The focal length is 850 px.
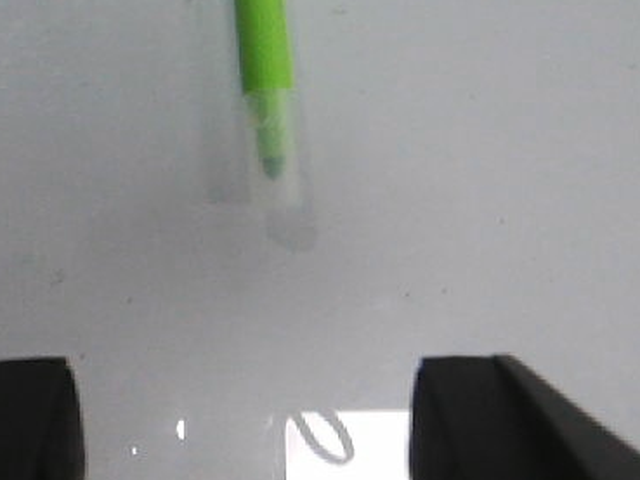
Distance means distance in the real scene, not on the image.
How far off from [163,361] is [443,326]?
87 mm

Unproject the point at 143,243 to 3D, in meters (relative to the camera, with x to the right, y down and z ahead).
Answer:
(-0.055, 0.001, 0.264)

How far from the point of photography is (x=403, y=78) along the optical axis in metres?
0.28

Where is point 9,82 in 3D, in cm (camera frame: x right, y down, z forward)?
(-9.8, -5.0, 26.0)

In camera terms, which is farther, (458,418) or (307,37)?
(307,37)

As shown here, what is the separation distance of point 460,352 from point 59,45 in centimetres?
15.9

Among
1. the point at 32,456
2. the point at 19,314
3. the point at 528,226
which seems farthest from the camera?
the point at 528,226

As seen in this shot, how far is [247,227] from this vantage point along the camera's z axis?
0.879ft

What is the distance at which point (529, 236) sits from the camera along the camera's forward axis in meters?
0.28

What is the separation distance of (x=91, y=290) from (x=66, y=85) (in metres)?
0.07

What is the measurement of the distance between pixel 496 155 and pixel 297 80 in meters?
0.07

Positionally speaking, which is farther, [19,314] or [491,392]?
[19,314]

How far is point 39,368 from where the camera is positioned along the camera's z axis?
0.344 feet

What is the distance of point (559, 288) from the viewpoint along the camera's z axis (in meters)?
0.28

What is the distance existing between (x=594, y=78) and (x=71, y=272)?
17.7 centimetres

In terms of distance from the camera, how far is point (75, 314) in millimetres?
260

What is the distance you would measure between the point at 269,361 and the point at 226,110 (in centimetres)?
8.0

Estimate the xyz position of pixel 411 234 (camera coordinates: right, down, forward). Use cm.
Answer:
(2.9, -0.2, 27.4)

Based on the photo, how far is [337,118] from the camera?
0.27 meters

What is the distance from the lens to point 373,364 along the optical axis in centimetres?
27.1

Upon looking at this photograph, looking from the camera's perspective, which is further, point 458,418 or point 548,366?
point 548,366

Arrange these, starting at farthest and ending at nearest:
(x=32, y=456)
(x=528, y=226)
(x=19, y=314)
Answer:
(x=528, y=226) → (x=19, y=314) → (x=32, y=456)

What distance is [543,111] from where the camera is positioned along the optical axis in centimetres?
28.1
